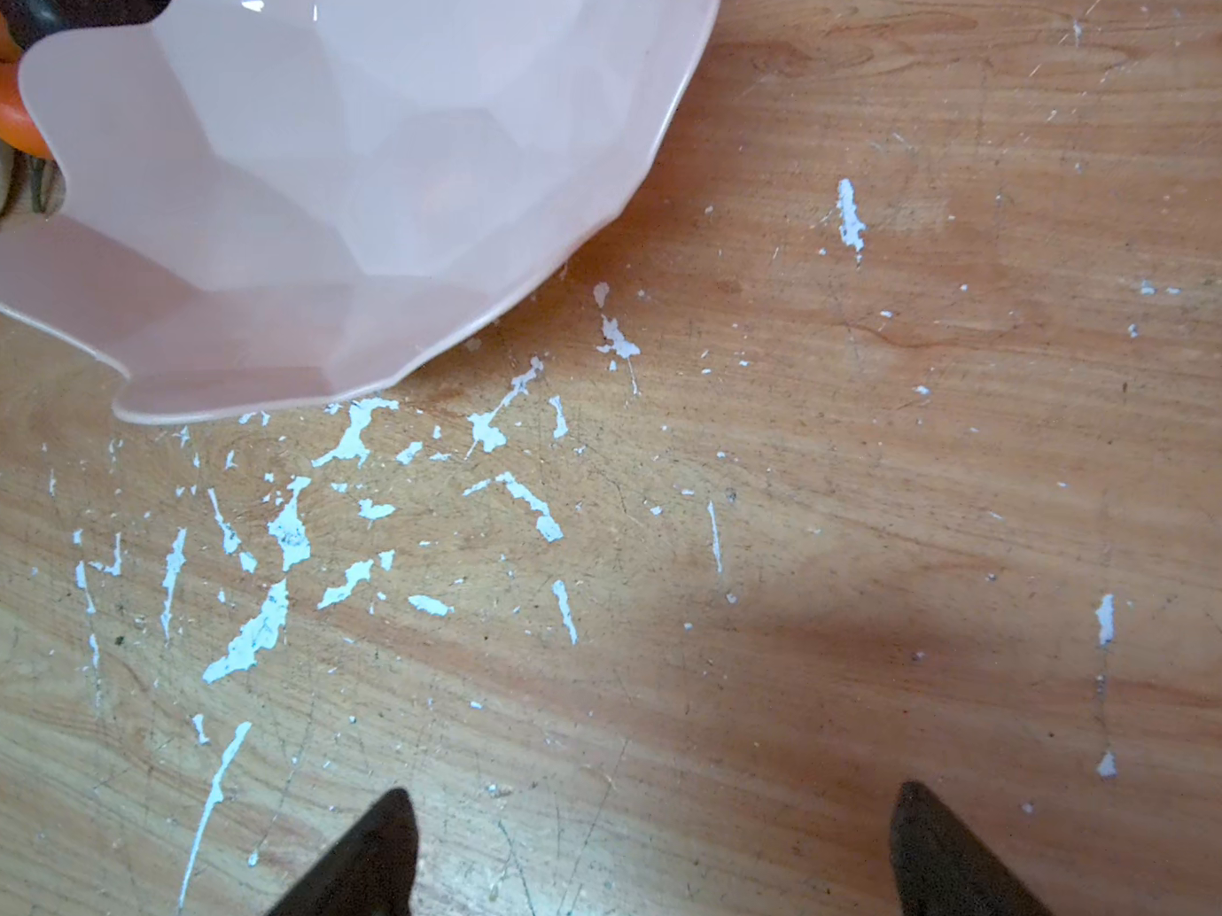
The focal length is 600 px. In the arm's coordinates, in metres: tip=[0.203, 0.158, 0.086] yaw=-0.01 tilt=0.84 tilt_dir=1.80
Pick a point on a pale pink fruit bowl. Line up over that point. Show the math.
Pale pink fruit bowl: at (342, 153)
Going straight down, the gripper lands at: (720, 764)
Offset right in the image ≈ -0.152 m
Offset up in the image ≈ 0.226 m
Image right, in the arm's axes = (cos(yaw), sin(yaw)) = (cos(-0.01), sin(-0.01)) = (1.000, -0.010)
Image up, in the arm's axes = (-sin(yaw), cos(yaw)) = (0.010, 1.000)
Move = offset right · image right + offset up · image up = -0.152 · (1.000, -0.010) + 0.226 · (0.010, 1.000) = (-0.150, 0.228) m
Target = tip + move = (0.203, 0.158) + (-0.150, 0.228) = (0.053, 0.386) m
Distance to move = √((-0.150)² + 0.228²) = 0.273 m
Lined up already (within 0.02 m)? 0.273 ≥ 0.02, so no
